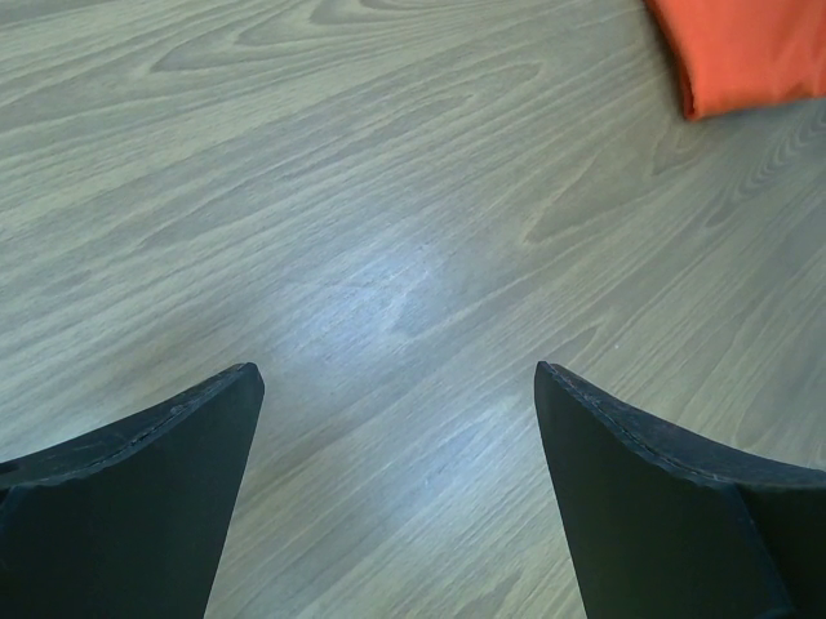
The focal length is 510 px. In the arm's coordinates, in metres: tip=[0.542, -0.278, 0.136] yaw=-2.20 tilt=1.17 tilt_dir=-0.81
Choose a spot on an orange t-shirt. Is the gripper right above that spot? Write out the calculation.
Orange t-shirt: at (746, 52)
Spot straight below the gripper: (319, 400)
Gap right in the image ≈ 0.317 m
Gap up in the image ≈ 0.274 m
Image right, in the arm's axes = (cos(yaw), sin(yaw)) = (cos(-2.20), sin(-2.20)) = (-0.589, -0.808)
Image up, in the arm's axes = (-sin(yaw), cos(yaw)) = (0.808, -0.589)
Move = gap right · image right + gap up · image up = 0.317 · (-0.589, -0.808) + 0.274 · (0.808, -0.589) = (0.035, -0.418) m
New position = tip + move = (0.542, -0.278) + (0.035, -0.418) = (0.577, -0.696) m
Length of the move = √(0.035² + (-0.418)²) = 0.419 m
Lined up (within 0.02 m)? 0.419 ≥ 0.02, so no
